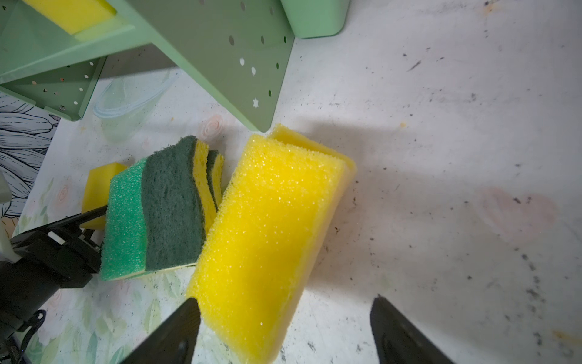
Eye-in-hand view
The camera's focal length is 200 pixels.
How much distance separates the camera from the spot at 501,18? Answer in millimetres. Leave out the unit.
153

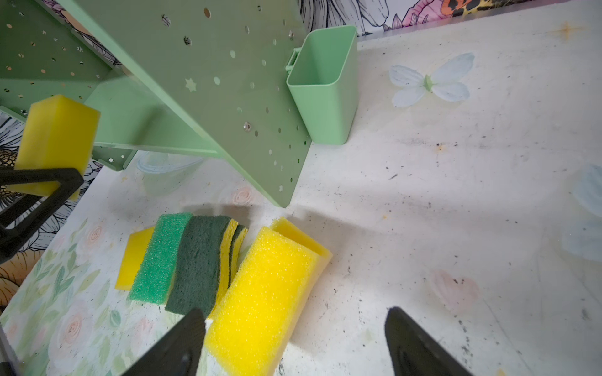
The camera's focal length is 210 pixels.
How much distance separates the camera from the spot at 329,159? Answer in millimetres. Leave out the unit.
307

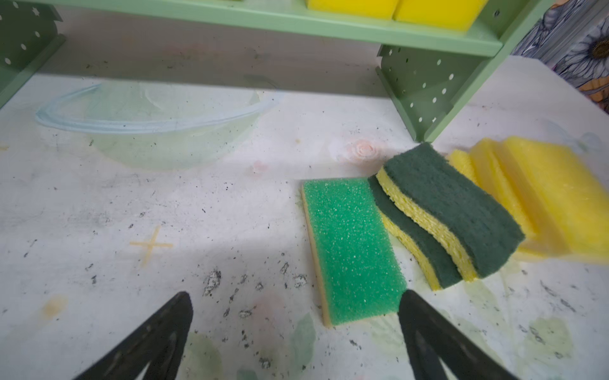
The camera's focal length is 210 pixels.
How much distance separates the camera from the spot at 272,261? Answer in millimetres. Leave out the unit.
185

